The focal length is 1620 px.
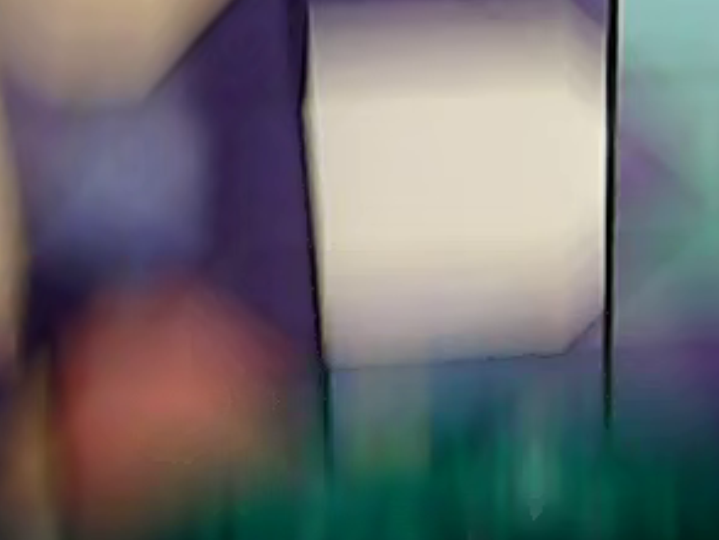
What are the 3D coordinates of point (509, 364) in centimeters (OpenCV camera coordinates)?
(3.2, 2.0, 34.6)

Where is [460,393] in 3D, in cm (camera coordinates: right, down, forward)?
(2.2, 2.7, 35.0)

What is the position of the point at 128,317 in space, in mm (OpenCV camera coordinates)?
(-48, 10, 340)

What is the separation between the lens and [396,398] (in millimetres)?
350

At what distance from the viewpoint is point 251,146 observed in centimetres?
32.1

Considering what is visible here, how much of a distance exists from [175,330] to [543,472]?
87 millimetres

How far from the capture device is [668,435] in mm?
352

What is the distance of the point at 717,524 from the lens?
0.35m

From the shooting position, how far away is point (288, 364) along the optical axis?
0.34 metres

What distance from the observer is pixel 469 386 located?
34.9 centimetres

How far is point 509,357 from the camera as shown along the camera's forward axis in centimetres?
34.5

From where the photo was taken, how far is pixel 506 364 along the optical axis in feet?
1.14

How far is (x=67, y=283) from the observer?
1.102 ft
